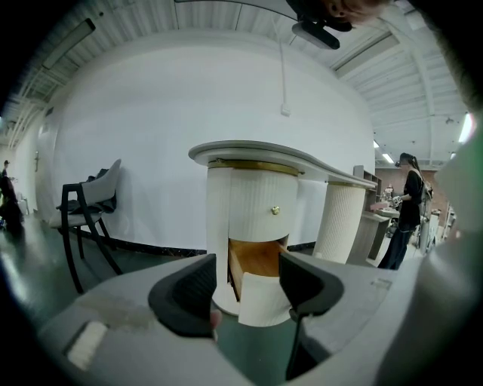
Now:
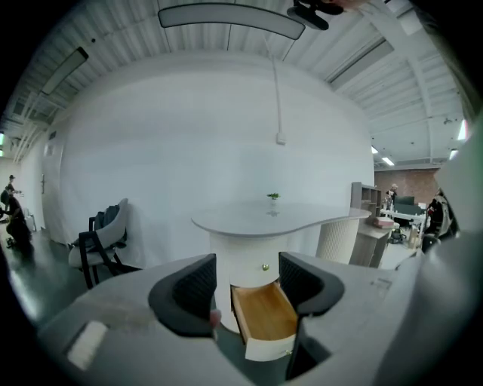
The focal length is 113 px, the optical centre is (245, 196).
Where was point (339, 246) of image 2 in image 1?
[345, 219]
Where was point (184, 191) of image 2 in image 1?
[182, 153]
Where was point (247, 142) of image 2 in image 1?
[251, 110]
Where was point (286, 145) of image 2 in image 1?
[290, 117]
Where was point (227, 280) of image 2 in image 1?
[225, 235]
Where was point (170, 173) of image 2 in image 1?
[168, 135]
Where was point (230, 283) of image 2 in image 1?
[228, 237]
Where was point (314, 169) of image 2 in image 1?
[317, 145]
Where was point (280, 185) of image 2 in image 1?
hidden
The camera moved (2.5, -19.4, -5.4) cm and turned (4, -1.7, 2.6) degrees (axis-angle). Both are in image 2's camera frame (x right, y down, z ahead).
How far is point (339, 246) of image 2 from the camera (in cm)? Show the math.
Same point in image 1: (345, 219)
Lens distortion: too large to triangulate
Depth by eye ≈ 62.8 cm
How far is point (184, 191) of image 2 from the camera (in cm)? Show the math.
Same point in image 1: (182, 153)
Lens distortion: too large to triangulate
Depth by eye ≈ 79.9 cm
